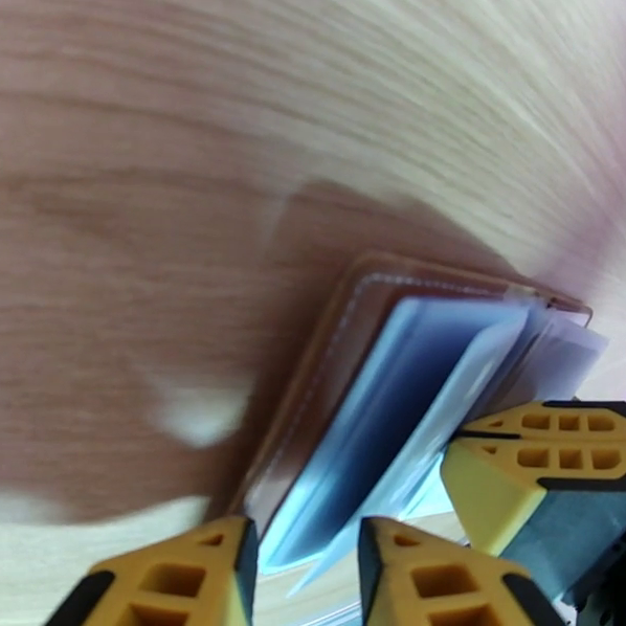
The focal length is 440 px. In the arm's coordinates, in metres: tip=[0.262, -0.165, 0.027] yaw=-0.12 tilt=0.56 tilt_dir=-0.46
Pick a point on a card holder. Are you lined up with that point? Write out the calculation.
Card holder: at (323, 351)
Going straight down, the gripper lands at: (286, 497)
Error right in the image ≈ 0.012 m
Error up in the image ≈ 0.037 m
Image right, in the arm's axes = (cos(yaw), sin(yaw)) = (cos(-0.12), sin(-0.12)) = (0.993, -0.120)
Image up, in the arm's axes = (-sin(yaw), cos(yaw)) = (0.120, 0.993)
Move = error right × image right + error up × image up = 0.012 × (0.993, -0.120) + 0.037 × (0.120, 0.993) = (0.016, 0.035) m
Goal = tip + move = (0.262, -0.165) + (0.016, 0.035) = (0.278, -0.130) m
Distance to move = √(0.016² + 0.035²) = 0.038 m
Lined up (within 0.02 m)? 0.038 ≥ 0.02, so no
